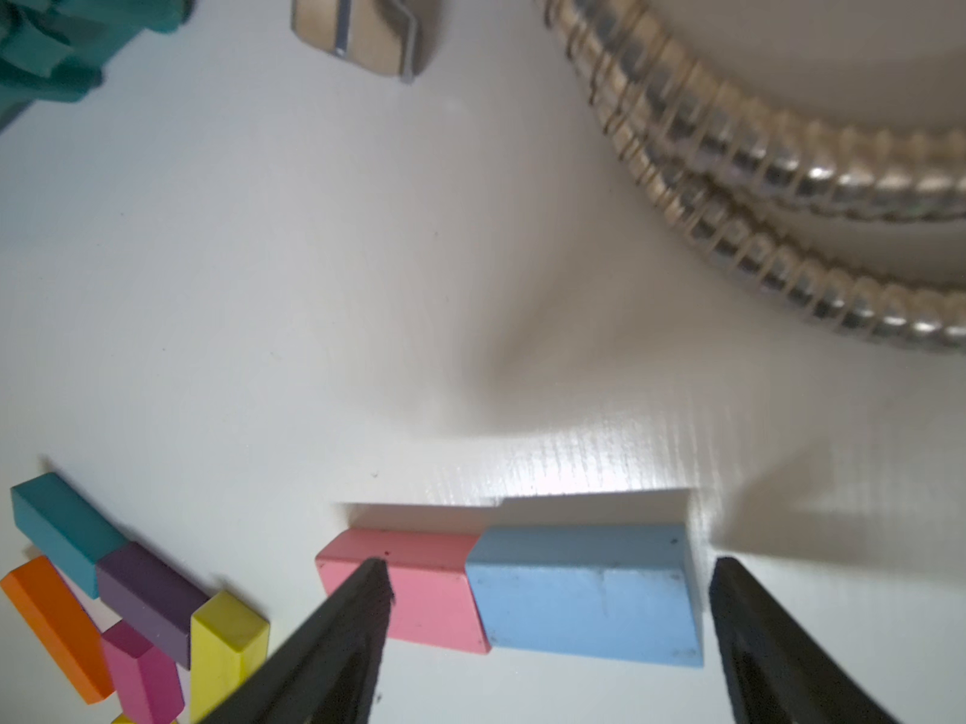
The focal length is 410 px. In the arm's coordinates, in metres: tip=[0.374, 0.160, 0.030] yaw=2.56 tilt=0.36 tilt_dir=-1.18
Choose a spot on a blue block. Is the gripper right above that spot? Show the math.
Blue block: at (588, 592)
Spot straight below the gripper: (553, 558)
Error right in the picture ≈ 0.010 m
Error up in the picture ≈ -0.006 m
Picture right, in the arm's axes = (cos(yaw), sin(yaw)) = (cos(2.56), sin(2.56)) = (-0.836, 0.549)
Picture up, in the arm's axes = (-sin(yaw), cos(yaw)) = (-0.549, -0.836)
Move = error right * picture right + error up * picture up = 0.010 * (-0.836, 0.549) + (-0.006) * (-0.549, -0.836) = (-0.005, 0.011) m
New position = tip + move = (0.374, 0.160) + (-0.005, 0.011) = (0.369, 0.171) m
Length of the move = sqrt((-0.005)^2 + 0.011^2) = 0.012 m
Lined up (within 0.02 m)? 0.012 < 0.02, so yes
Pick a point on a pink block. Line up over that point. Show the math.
Pink block: at (436, 612)
Spot straight below the gripper: (553, 558)
Error right in the picture ≈ -0.036 m
Error up in the picture ≈ -0.026 m
Picture right, in the arm's axes = (cos(yaw), sin(yaw)) = (cos(2.56), sin(2.56)) = (-0.836, 0.549)
Picture up, in the arm's axes = (-sin(yaw), cos(yaw)) = (-0.549, -0.836)
Move = error right * picture right + error up * picture up = -0.036 * (-0.836, 0.549) + (-0.026) * (-0.549, -0.836) = (0.044, 0.002) m
New position = tip + move = (0.374, 0.160) + (0.044, 0.002) = (0.418, 0.162) m
Length of the move = sqrt(0.044^2 + 0.002^2) = 0.044 m
Lined up before the move (within 0.02 m)? 0.044 >= 0.02, so no
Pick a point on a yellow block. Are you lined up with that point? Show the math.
Yellow block: at (230, 631)
Spot straight below the gripper: (553, 558)
Error right in the picture ≈ -0.146 m
Error up in the picture ≈ -0.079 m
Picture right, in the arm's axes = (cos(yaw), sin(yaw)) = (cos(2.56), sin(2.56)) = (-0.836, 0.549)
Picture up, in the arm's axes = (-sin(yaw), cos(yaw)) = (-0.549, -0.836)
Move = error right * picture right + error up * picture up = -0.146 * (-0.836, 0.549) + (-0.079) * (-0.549, -0.836) = (0.165, -0.014) m
New position = tip + move = (0.374, 0.160) + (0.165, -0.014) = (0.539, 0.146) m
Length of the move = sqrt(0.165^2 + (-0.014)^2) = 0.166 m
Lined up (within 0.02 m)? 0.166 >= 0.02, so no
